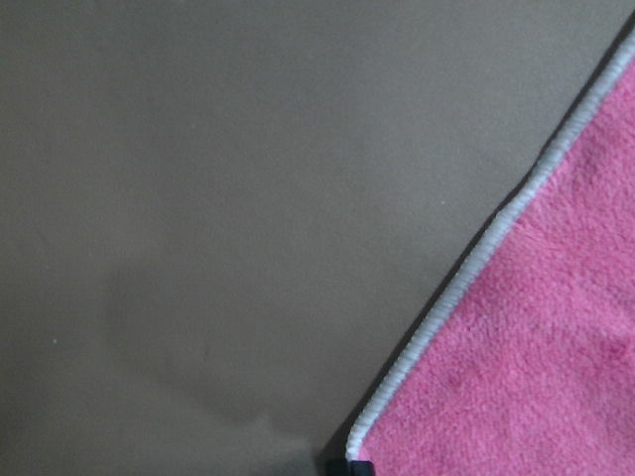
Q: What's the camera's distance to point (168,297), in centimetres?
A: ~16.1 centimetres
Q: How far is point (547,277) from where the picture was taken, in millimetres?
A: ~157 millimetres
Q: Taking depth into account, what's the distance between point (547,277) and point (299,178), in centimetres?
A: ~9.1 centimetres
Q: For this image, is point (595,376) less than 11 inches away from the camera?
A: yes
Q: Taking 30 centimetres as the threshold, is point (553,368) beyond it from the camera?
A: no
